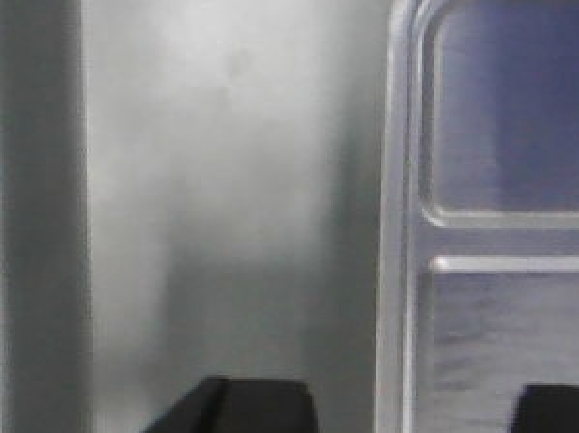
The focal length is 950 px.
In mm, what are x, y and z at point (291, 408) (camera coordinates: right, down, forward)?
(0, 22, 107)

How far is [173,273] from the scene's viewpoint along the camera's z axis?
16.6 cm

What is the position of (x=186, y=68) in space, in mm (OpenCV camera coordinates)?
(-17, -24, 161)

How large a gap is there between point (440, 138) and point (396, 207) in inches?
0.55

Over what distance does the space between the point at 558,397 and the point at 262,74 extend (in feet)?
0.257

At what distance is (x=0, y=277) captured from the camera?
0.491ft

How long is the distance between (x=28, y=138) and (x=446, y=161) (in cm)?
6.6

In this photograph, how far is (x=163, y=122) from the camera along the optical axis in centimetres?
16.3

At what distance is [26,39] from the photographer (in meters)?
0.150

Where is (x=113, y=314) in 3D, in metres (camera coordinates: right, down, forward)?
(-0.030, 0.017, 0.167)

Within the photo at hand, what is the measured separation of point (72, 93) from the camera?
6.30 inches

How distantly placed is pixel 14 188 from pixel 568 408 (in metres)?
0.090

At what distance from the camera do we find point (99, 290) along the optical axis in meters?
0.167

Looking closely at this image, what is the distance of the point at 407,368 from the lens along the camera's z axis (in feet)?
0.540

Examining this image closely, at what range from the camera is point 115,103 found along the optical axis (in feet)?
0.533

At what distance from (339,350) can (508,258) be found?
0.033m

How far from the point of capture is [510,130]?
158 millimetres

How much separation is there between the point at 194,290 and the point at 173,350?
0.037 ft
